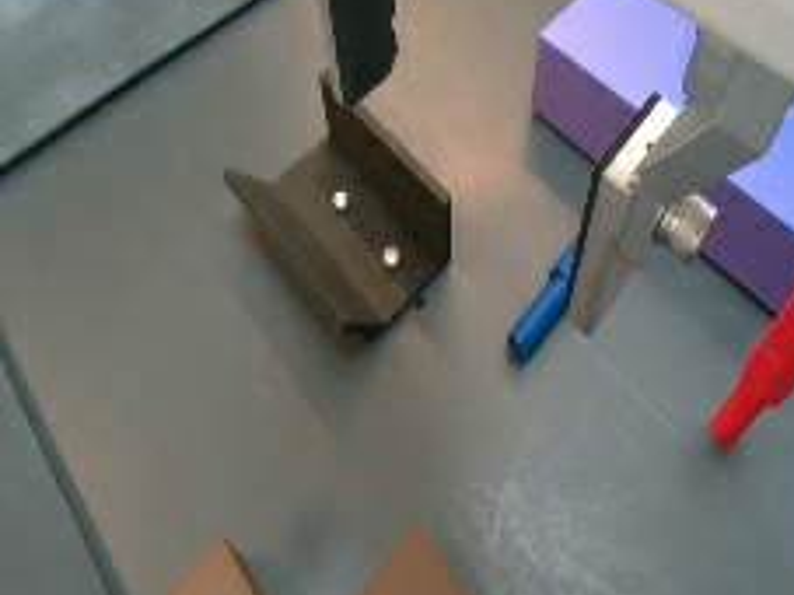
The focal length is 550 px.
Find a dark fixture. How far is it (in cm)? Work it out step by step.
Location: (351, 229)
Opposite edges: (299, 159), (417, 292)
Size in the image = sqrt((417 - 299)**2 + (292 - 159)**2) = 178 px
Real size ~ 11.8 cm
Distance from the camera = focal length * real size / size in the image = 550 * 11.8 / 178 = 36.5 cm
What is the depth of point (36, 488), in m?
0.281
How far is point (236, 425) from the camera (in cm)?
31.2
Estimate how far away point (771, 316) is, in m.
0.342
